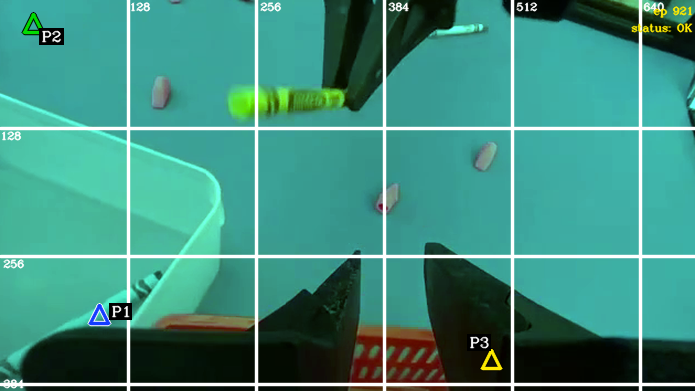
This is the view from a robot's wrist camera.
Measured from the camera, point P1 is 17.9 centimeters away.
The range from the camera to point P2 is 31.1 centimeters.
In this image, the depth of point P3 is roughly 6.2 centimeters.
